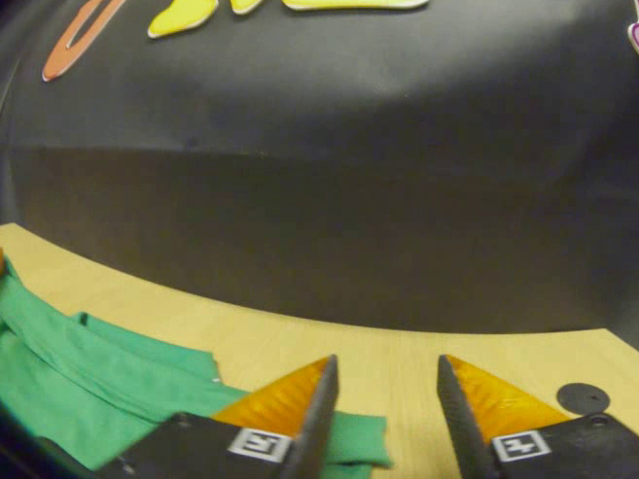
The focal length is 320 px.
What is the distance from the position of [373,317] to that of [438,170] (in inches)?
7.01

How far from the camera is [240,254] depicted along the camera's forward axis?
1.015 ft

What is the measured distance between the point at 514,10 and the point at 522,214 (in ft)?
0.74

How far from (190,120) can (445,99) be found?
241 mm

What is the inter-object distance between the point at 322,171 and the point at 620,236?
0.31m

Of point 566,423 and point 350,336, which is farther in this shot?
point 350,336

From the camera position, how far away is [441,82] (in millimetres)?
206

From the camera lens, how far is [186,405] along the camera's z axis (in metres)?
0.18

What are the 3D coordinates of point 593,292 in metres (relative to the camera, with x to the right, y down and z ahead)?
(0.294, 0.075, 0.238)

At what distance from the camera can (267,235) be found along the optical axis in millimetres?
293

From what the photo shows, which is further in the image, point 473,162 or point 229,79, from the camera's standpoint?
point 229,79

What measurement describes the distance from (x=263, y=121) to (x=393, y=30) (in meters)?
0.15

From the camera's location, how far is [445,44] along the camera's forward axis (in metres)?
0.20

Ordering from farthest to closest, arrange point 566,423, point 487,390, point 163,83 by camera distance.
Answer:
point 163,83 > point 487,390 > point 566,423

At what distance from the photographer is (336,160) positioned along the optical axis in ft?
0.82

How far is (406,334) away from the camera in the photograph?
1.034 ft

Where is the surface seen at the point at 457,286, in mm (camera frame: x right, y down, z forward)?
(129, 53, 272)

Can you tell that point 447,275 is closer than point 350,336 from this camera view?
Yes

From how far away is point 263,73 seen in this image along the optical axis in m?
0.24

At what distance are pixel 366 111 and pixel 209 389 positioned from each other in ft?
0.91

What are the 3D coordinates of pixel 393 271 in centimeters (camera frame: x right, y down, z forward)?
(6.8, 3.4, 28.1)

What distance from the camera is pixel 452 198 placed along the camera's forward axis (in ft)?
0.78

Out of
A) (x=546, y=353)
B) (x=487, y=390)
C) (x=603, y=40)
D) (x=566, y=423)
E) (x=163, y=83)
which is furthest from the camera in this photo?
(x=163, y=83)
